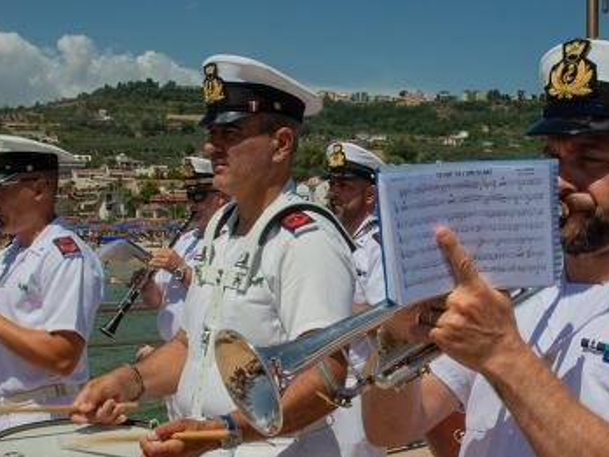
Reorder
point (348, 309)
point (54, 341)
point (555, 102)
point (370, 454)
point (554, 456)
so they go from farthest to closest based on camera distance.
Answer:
point (370, 454)
point (54, 341)
point (348, 309)
point (555, 102)
point (554, 456)

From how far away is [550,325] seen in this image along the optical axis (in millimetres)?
2158

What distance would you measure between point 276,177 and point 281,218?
28 cm

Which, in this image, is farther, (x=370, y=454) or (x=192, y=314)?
(x=370, y=454)

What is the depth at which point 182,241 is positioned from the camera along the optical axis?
24.6ft

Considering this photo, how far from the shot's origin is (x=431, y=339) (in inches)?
66.5

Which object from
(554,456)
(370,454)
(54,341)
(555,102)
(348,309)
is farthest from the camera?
(370,454)

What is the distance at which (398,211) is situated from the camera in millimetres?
1567

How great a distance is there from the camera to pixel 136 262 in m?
7.67

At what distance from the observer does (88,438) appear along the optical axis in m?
3.35

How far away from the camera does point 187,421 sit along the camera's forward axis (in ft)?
9.22

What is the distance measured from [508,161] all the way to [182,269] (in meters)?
5.19

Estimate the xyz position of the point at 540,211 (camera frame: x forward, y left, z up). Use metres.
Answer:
(1.68, -0.45, 0.03)

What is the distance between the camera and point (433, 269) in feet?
5.30

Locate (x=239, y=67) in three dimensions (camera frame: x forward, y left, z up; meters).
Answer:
(3.31, 0.22, 0.58)

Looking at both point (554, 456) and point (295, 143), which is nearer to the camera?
point (554, 456)

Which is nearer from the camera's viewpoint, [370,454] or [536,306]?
[536,306]

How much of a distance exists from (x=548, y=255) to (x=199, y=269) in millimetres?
1983

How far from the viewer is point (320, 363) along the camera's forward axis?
2332 millimetres

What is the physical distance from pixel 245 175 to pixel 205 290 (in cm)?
44

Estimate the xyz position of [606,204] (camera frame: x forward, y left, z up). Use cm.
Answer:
(203, -71, 6)

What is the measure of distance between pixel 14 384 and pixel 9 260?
25.0 inches

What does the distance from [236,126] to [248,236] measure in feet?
1.41
